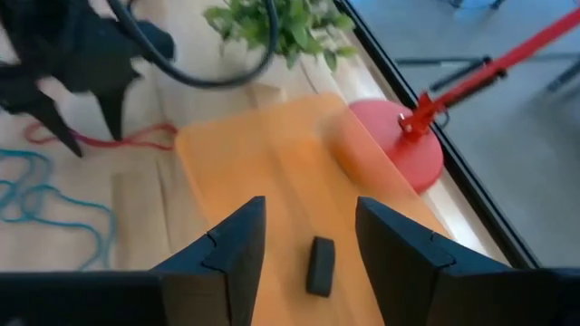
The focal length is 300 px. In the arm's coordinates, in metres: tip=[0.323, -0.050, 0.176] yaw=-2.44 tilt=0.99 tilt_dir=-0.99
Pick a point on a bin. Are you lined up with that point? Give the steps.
Bin: pixel (263, 172)
Going straight down, the gripper lands at: (261, 303)
Error right in the picture ≈ -0.006 m
Error up in the picture ≈ 0.134 m
Picture right, in the arm's axes = (cos(yaw), sin(yaw)) = (cos(-2.44), sin(-2.44)) = (-0.764, -0.645)
Picture up, in the arm's axes = (-sin(yaw), cos(yaw)) = (0.645, -0.764)
Move = error right · picture right + error up · picture up = -0.006 · (-0.764, -0.645) + 0.134 · (0.645, -0.764) = (0.091, -0.099) m
New position = tip + move = (0.323, -0.050) + (0.091, -0.099) = (0.414, -0.149) m
Distance to move = √(0.091² + (-0.099)²) = 0.134 m
Lined up (within 0.02 m)? 0.134 ≥ 0.02, so no
